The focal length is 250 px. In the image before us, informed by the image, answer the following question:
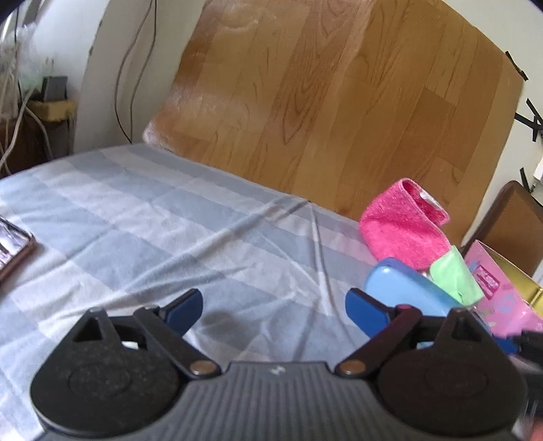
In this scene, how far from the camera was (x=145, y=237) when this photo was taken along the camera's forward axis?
192 mm

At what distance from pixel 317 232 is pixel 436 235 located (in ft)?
0.50

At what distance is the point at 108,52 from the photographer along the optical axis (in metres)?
0.33

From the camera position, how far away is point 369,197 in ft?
1.58

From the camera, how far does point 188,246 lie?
0.666 ft

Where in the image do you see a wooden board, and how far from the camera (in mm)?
(322, 102), 427 mm

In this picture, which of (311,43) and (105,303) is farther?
(311,43)

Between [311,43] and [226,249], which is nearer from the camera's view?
[226,249]

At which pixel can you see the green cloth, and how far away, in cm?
[455,278], 24.6 cm

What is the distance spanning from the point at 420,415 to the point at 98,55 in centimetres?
61.7

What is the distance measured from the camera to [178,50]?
0.41m

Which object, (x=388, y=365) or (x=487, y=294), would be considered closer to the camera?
(x=388, y=365)

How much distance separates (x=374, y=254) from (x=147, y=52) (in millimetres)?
609

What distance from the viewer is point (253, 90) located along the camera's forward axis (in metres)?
0.43

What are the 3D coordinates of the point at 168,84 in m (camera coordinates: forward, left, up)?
(0.436, 0.233, 0.314)

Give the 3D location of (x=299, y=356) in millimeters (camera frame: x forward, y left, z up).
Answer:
(146, -14, -79)

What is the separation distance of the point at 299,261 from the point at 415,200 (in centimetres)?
16.4

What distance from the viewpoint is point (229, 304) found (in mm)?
165

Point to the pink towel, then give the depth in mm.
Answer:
[400, 227], 298 mm

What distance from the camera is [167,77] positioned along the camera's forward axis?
0.43 metres

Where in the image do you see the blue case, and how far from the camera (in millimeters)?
[404, 288], 202 millimeters
